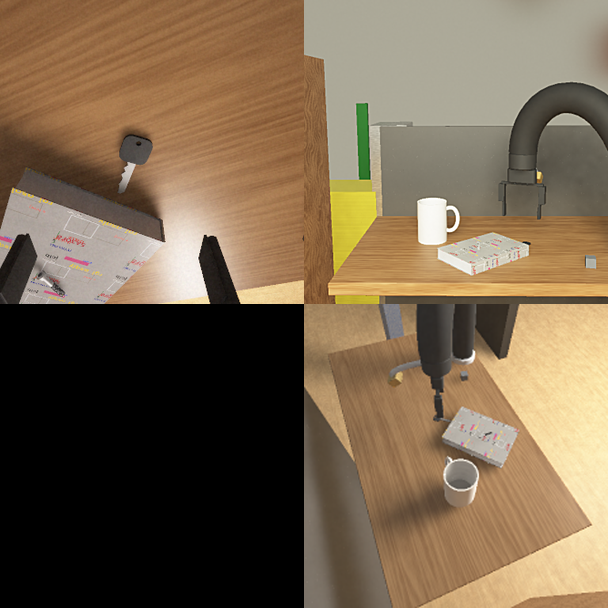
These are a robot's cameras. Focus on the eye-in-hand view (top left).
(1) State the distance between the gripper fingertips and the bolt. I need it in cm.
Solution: The gap is 14.5 centimetres.
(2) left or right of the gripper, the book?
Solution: Pretty sure it's left.
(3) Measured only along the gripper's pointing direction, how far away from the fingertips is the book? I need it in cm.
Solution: I'd say 5.4 centimetres.
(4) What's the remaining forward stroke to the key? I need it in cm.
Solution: That'd be 7.6 centimetres.
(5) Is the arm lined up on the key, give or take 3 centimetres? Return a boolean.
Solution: true
